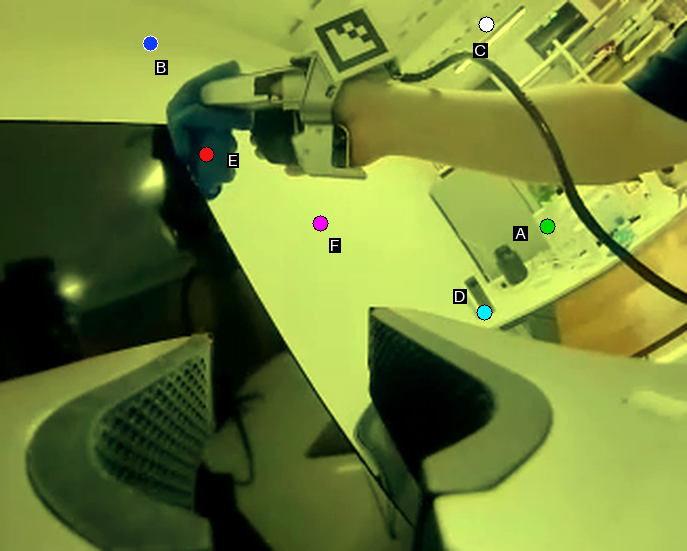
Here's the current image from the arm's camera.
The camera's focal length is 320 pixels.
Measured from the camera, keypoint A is 1520 millimeters away.
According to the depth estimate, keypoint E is 267 millimeters from the camera.
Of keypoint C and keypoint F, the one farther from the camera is keypoint C.
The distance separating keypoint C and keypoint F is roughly 4318 millimeters.
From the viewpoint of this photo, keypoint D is 1678 millimeters away.
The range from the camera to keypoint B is 744 millimeters.
